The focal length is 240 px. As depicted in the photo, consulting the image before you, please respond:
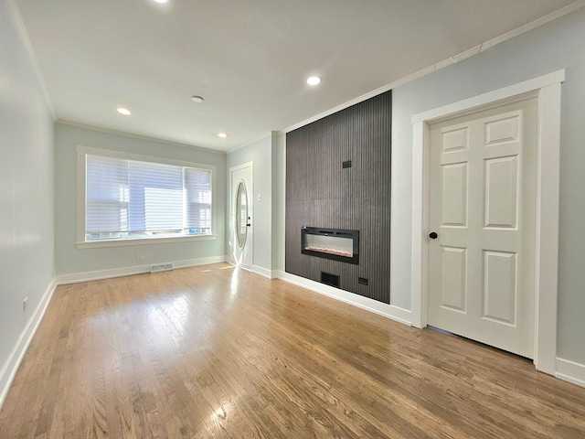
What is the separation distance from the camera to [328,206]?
3350mm

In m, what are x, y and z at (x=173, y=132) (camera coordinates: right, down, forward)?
(-2.07, -1.51, 4.14)

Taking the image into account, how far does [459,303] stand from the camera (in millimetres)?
2209

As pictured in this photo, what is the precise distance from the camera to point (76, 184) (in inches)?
150

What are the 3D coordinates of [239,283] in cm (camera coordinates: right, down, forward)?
(-84, 103, 382)

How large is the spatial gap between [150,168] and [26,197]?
2.54 metres

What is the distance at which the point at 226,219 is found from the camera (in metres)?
5.58

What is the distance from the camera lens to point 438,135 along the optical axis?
7.68ft

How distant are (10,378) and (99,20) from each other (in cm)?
253

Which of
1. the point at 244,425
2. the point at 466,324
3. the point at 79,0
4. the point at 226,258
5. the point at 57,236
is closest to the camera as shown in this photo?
the point at 244,425

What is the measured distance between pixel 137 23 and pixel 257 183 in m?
2.93

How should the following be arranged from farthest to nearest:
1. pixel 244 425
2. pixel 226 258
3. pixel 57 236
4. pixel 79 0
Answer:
pixel 226 258 → pixel 57 236 → pixel 79 0 → pixel 244 425

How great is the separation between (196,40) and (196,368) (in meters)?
2.54

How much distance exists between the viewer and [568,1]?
61.4 inches

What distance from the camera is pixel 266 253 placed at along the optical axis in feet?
14.1

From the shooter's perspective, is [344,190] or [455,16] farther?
[344,190]

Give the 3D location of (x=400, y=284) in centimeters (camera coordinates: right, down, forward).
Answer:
(115, 69, 253)

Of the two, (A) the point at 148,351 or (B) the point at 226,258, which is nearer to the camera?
(A) the point at 148,351

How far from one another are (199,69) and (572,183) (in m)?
3.12

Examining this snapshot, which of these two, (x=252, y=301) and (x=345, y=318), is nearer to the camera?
(x=345, y=318)

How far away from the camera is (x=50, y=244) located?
333 centimetres

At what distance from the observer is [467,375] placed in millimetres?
1690

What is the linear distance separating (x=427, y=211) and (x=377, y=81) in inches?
57.2
